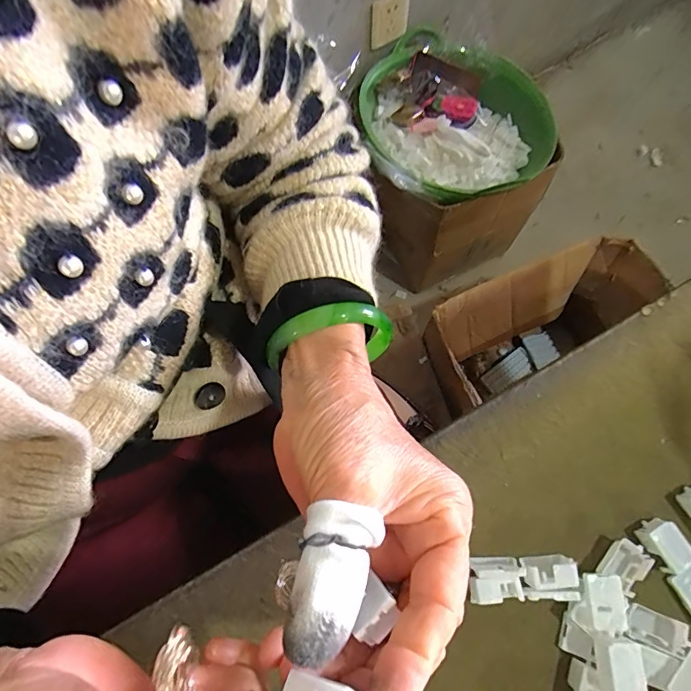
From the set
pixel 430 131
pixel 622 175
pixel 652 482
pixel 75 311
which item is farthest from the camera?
pixel 622 175

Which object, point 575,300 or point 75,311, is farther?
point 575,300

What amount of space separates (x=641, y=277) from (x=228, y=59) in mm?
843

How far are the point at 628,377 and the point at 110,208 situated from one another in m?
0.316

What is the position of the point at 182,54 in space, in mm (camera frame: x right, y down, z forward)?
(-60, -106, 155)

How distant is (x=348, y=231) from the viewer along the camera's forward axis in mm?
269

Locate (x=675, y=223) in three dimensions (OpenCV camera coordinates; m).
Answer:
(0.885, -0.327, 1.181)

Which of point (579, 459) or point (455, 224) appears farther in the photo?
point (455, 224)

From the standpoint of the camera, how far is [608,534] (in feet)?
0.852

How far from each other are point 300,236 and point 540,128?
32.01 inches

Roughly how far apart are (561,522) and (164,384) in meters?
0.247

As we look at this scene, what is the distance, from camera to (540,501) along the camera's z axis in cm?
26.5

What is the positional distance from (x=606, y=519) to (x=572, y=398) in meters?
0.074

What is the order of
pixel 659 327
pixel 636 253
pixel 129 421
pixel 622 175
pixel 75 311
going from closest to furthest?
pixel 75 311, pixel 129 421, pixel 659 327, pixel 636 253, pixel 622 175

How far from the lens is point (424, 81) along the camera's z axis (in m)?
0.882

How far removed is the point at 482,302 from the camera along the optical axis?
30.33 inches

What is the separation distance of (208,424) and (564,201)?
3.856 feet

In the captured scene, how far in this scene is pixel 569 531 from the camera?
0.849 ft

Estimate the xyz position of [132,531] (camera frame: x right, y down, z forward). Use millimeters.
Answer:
(-164, 143, 325)

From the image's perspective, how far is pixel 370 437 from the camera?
0.174m

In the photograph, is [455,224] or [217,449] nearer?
[217,449]

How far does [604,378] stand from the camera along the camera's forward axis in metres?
0.292

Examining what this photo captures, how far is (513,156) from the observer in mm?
889
